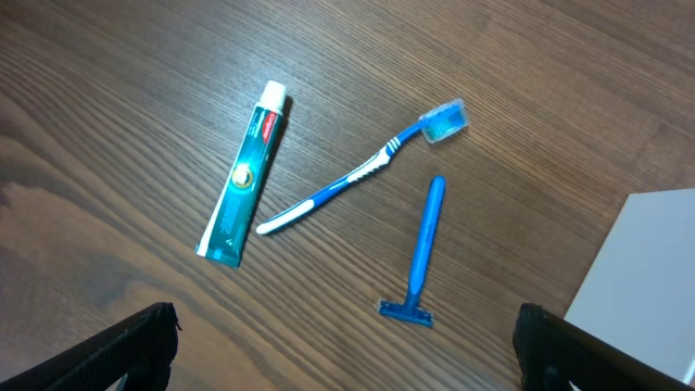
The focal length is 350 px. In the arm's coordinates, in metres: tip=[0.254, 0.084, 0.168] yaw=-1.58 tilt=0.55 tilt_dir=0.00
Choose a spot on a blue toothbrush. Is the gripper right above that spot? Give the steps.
Blue toothbrush: at (445, 120)
Spot straight below the gripper: (347, 261)
Error right in the picture ~ 0.076 m
Error up in the picture ~ 0.110 m
Picture right, in the arm's axes = (cos(yaw), sin(yaw)) = (cos(-1.58), sin(-1.58)) = (-0.009, -1.000)
Picture up, in the arm's axes = (-sin(yaw), cos(yaw)) = (1.000, -0.009)
Move = error right * picture right + error up * picture up = 0.076 * (-0.009, -1.000) + 0.110 * (1.000, -0.009) = (0.109, -0.077) m
New position = tip + move = (0.254, 0.084) + (0.109, -0.077) = (0.363, 0.007) m
Distance to move = sqrt(0.109**2 + (-0.077)**2) = 0.133 m
Lined up (within 0.02 m)? 0.133 >= 0.02, so no
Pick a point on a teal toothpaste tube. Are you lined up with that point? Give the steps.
Teal toothpaste tube: at (220, 246)
Spot straight below the gripper: (347, 261)
Error right in the picture ~ -0.097 m
Error up in the picture ~ 0.011 m
Picture right, in the arm's axes = (cos(yaw), sin(yaw)) = (cos(-1.58), sin(-1.58)) = (-0.009, -1.000)
Picture up, in the arm's axes = (-sin(yaw), cos(yaw)) = (1.000, -0.009)
Move = error right * picture right + error up * picture up = -0.097 * (-0.009, -1.000) + 0.011 * (1.000, -0.009) = (0.012, 0.097) m
New position = tip + move = (0.254, 0.084) + (0.012, 0.097) = (0.266, 0.181) m
Distance to move = sqrt(0.012**2 + 0.097**2) = 0.098 m
Lined up (within 0.02 m)? 0.098 >= 0.02, so no
